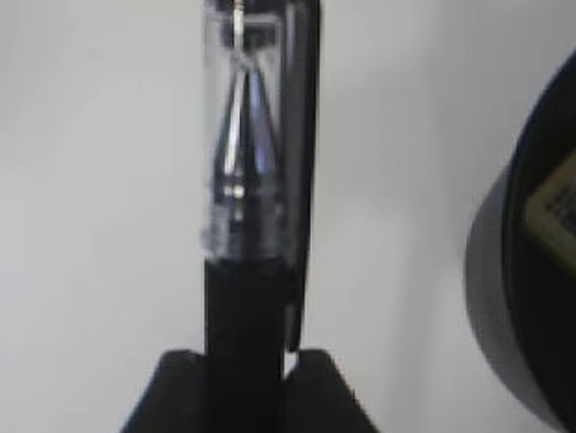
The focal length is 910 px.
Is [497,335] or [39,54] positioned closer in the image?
[497,335]

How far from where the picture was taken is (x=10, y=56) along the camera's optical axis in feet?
0.845

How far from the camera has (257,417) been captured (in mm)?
112

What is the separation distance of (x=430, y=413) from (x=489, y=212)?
53mm

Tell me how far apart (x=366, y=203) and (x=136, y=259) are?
0.064m

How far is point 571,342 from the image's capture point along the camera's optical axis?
222 millimetres

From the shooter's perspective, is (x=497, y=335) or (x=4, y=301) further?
(x=4, y=301)

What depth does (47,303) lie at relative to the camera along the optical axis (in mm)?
248

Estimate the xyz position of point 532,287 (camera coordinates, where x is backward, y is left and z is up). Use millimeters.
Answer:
(-223, -58, -17)

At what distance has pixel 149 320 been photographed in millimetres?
244

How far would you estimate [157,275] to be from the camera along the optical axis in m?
0.246

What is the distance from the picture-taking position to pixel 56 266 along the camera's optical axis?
0.817 ft

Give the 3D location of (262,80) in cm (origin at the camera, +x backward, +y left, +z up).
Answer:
(-10.3, 0.3, 1.5)

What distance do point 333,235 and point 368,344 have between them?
0.030 m

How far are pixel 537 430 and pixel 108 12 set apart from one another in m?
0.159

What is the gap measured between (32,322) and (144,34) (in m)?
0.086

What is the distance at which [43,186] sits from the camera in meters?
0.252

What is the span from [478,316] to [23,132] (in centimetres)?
13.4

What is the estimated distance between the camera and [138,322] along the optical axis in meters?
0.245

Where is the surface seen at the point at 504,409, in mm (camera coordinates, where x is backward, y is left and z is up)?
(-231, -54, -48)
